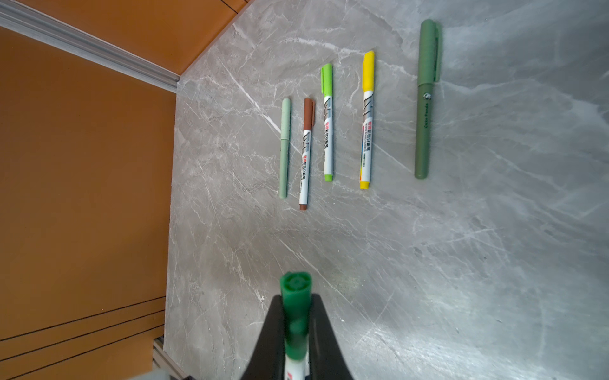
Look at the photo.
Which lies at a shorter distance from the camera: the dark green pen cap at (x=296, y=289) or the spot at pixel (x=452, y=129)? Reply in plain English.
Comparing how far the dark green pen cap at (x=296, y=289) and the spot at pixel (x=452, y=129) are from the camera, the nearer is the dark green pen cap at (x=296, y=289).

camera to the spot at pixel (x=500, y=166) distance pls
Roughly is fine. Reply in plain English.
The spot at pixel (x=500, y=166) sits 17 cm from the camera.

what is distance between the spot at pixel (x=500, y=166) and the dark green pen cap at (x=296, y=289)
Roughly is fine. Reply in plain English.
The spot at pixel (x=500, y=166) and the dark green pen cap at (x=296, y=289) are 19 cm apart.

Camera-to-spot at pixel (x=463, y=191) range? Roughly is fine. Reply in plain English.
In this image, the depth of the spot at pixel (x=463, y=191) is roughly 18 cm.

Which one is more distant from the lens: the spot at pixel (x=75, y=163) or the spot at pixel (x=464, y=334)? Reply in plain English.
Of the spot at pixel (x=75, y=163) and the spot at pixel (x=464, y=334), the one sitting further away is the spot at pixel (x=75, y=163).

camera to the spot at pixel (x=271, y=311) longer than camera to the spot at pixel (x=498, y=173)?
No

need distance the spot at pixel (x=463, y=191) to the spot at pixel (x=271, y=311)
Roughly is fine. Reply in plain English.
The vector from the spot at pixel (x=463, y=191) to the spot at pixel (x=271, y=311) has a length of 18 cm.

